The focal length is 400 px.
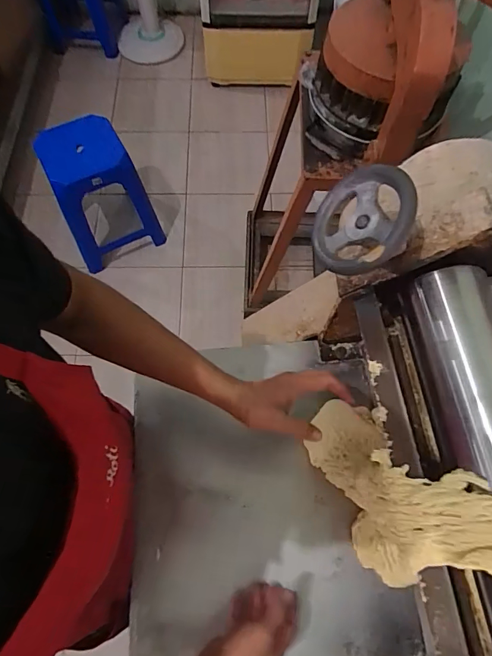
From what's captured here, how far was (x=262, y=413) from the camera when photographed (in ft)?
1.72

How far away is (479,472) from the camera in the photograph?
16.39 inches

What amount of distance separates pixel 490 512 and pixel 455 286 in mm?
254

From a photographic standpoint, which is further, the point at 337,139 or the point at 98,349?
the point at 337,139

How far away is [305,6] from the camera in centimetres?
202.2

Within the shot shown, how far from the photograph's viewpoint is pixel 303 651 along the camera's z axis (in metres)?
0.61

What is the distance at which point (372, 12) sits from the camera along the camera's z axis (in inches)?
34.64

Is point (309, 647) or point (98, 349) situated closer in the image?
point (98, 349)

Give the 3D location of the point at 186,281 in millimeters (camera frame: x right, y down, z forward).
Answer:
(-264, -206, 1785)

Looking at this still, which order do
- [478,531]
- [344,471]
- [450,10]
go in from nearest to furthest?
[478,531] < [344,471] < [450,10]

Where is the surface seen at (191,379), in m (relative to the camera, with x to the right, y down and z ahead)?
(-0.071, 0.067, 0.530)

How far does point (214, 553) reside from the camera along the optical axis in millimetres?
746

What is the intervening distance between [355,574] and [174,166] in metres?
1.89

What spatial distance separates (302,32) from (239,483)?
220.7 centimetres

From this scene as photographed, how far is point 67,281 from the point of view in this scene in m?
0.45

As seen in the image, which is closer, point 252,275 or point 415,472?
point 415,472

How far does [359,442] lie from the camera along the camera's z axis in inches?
26.33

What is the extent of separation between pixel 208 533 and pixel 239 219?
144.2cm

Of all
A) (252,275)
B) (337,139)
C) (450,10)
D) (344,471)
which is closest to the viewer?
(344,471)

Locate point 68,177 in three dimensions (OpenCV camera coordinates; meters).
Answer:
(-0.609, -0.517, 1.387)

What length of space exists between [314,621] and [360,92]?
0.99 metres

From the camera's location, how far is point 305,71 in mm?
971

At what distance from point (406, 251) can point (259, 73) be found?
2.13 meters
